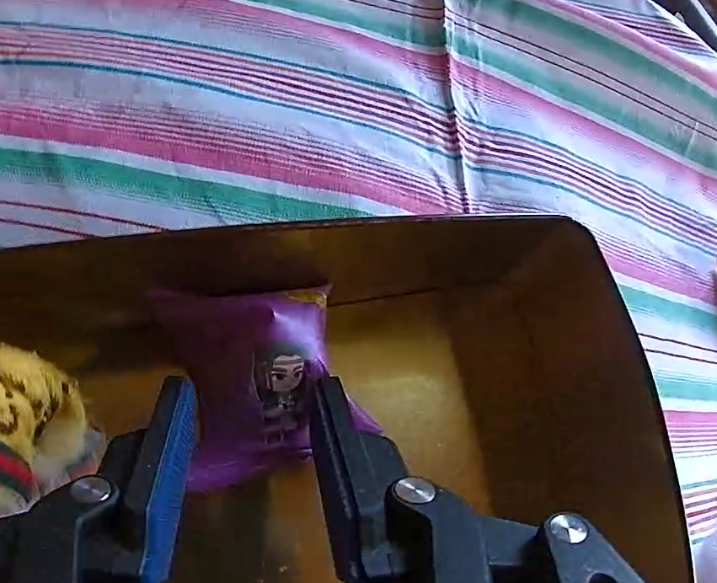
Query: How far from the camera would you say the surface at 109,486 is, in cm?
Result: Roughly 7.3cm from the viewpoint.
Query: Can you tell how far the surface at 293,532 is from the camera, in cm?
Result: Estimated at 14.7cm.
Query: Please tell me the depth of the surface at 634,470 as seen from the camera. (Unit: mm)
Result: The camera is 149mm from the surface at 634,470.
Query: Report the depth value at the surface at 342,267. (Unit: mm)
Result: Close to 152mm.
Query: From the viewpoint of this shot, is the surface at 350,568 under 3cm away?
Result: No.
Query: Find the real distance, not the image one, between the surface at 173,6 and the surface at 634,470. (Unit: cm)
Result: roughly 27.6cm
